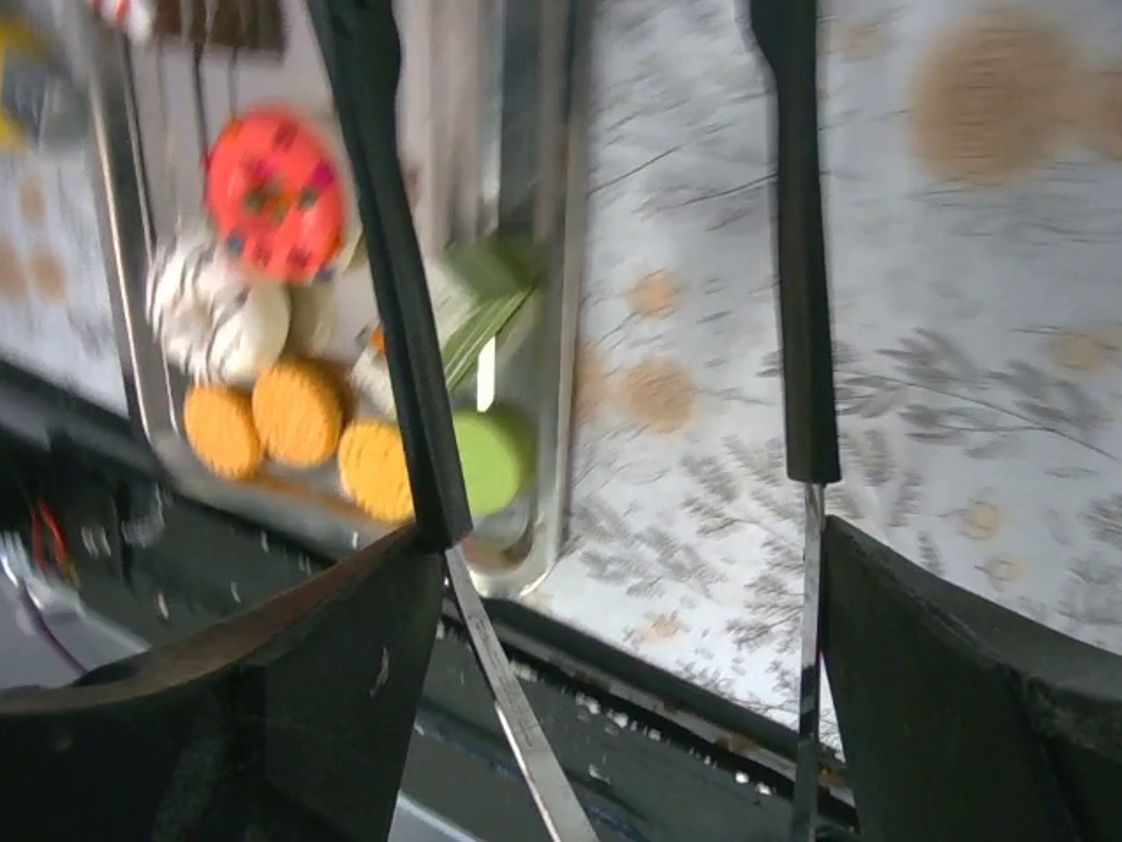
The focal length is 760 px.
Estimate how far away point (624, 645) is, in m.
0.328
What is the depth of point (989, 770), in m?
0.072
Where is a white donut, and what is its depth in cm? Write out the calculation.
Position in the image: (219, 317)
Edge pixels: (153, 268), (273, 361)
Size in the image = sqrt((273 - 153)**2 + (361 - 268)**2) = 152 px
True size ~ 6.4 cm
Depth = focal length * true size / size in the image = 760 * 6.4 / 152 = 32.0 cm
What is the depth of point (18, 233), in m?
0.412
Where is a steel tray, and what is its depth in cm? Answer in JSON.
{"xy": [494, 92], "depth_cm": 27.5}
